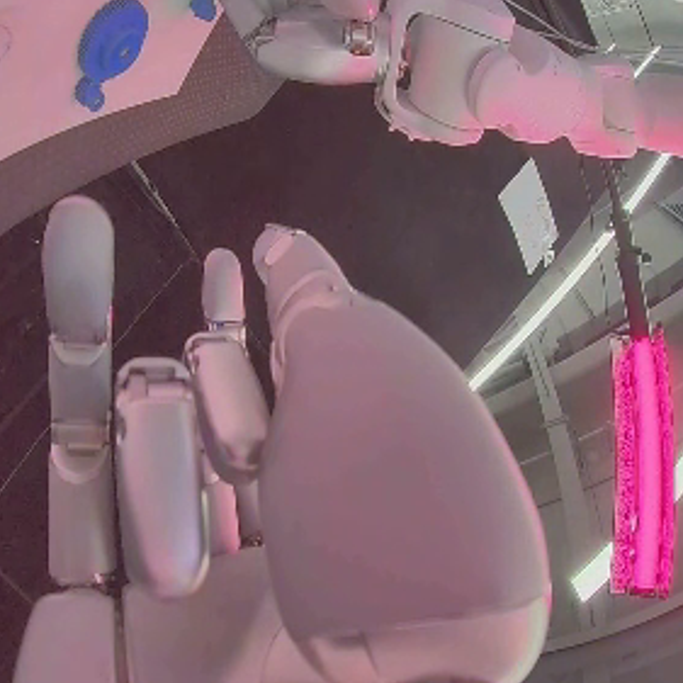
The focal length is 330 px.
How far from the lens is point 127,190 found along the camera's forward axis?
76.3cm

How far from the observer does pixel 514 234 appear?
1.085 metres

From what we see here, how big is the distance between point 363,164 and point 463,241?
15.86 inches

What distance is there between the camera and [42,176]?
20.7 centimetres

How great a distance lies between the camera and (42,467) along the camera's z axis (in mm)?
479

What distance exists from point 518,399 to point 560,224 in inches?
65.53

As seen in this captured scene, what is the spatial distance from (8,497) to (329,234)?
105.1cm

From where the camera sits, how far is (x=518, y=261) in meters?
1.118

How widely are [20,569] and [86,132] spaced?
0.704 m

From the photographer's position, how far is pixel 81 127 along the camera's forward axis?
0.215 m

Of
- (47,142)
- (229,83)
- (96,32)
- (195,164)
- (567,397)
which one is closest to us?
(96,32)

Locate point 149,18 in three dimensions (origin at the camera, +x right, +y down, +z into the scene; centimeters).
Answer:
(-15.2, -22.1, 19.1)

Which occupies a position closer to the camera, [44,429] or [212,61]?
[212,61]

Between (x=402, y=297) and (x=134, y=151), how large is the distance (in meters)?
0.926

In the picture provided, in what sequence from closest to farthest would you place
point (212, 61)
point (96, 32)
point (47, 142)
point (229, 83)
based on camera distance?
point (96, 32) < point (47, 142) < point (212, 61) < point (229, 83)

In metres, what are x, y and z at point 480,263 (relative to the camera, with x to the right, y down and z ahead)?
(0.497, -0.220, 1.113)

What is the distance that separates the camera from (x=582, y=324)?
2.430 metres

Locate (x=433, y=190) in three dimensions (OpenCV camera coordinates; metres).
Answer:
(0.312, -0.396, 1.028)

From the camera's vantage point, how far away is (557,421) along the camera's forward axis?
1.934 metres

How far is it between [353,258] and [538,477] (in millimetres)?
1961

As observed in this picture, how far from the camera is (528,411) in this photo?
7.643 feet

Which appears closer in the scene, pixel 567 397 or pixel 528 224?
pixel 528 224

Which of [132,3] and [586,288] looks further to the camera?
[586,288]
